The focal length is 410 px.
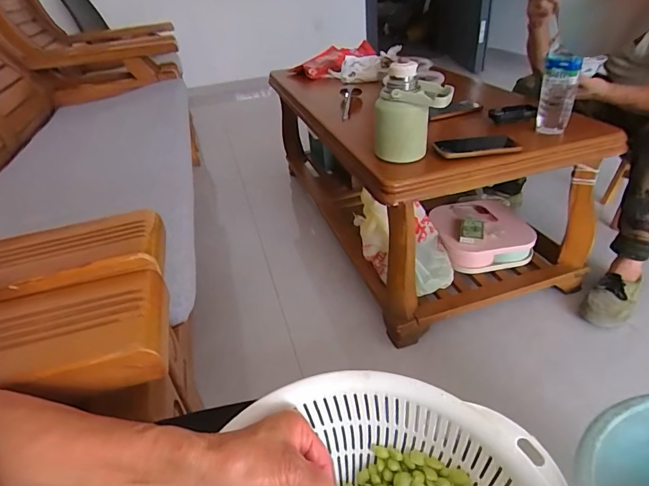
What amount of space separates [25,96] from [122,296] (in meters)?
1.571

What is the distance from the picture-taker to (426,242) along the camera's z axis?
105.5cm

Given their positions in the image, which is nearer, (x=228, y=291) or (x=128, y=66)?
(x=228, y=291)

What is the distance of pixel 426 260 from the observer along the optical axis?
1025mm

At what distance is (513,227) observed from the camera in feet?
3.516

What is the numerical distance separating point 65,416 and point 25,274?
18.5cm

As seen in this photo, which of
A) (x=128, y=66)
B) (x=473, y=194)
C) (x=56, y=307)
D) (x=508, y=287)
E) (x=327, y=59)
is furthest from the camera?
(x=128, y=66)

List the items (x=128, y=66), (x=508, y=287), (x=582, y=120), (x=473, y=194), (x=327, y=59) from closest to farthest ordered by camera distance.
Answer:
(x=582, y=120)
(x=508, y=287)
(x=473, y=194)
(x=327, y=59)
(x=128, y=66)

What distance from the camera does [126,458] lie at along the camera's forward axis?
0.862ft

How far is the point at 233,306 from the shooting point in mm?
1218

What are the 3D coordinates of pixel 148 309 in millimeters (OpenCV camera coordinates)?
(-153, 57, 354)

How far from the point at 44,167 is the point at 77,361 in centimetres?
112.0

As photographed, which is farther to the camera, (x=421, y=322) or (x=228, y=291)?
(x=228, y=291)

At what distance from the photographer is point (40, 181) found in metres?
1.140

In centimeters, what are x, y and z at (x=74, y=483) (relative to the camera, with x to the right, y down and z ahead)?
(-15.7, 15.1, 25.6)

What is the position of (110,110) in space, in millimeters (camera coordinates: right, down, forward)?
(-753, -466, 1429)

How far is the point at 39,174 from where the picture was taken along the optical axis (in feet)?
3.805

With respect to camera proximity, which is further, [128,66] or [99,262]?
[128,66]

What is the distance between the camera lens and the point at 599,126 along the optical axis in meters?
0.846

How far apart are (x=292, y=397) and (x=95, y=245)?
254 mm

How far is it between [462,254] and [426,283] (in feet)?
0.457

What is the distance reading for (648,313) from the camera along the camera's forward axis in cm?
116.4

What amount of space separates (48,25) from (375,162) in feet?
7.267
